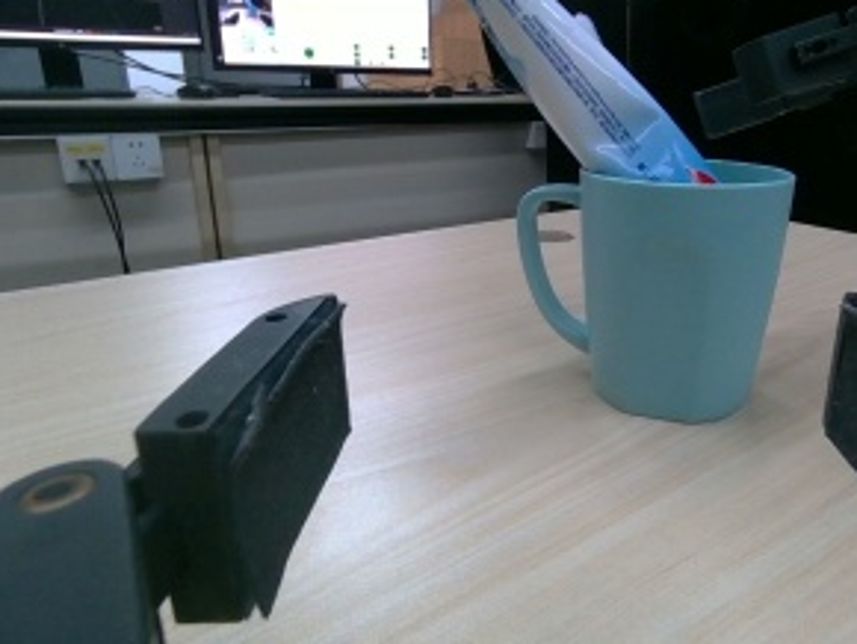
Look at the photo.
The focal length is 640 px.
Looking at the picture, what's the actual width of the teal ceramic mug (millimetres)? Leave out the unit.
108
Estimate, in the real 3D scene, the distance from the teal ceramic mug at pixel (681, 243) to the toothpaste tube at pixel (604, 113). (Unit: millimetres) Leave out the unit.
64
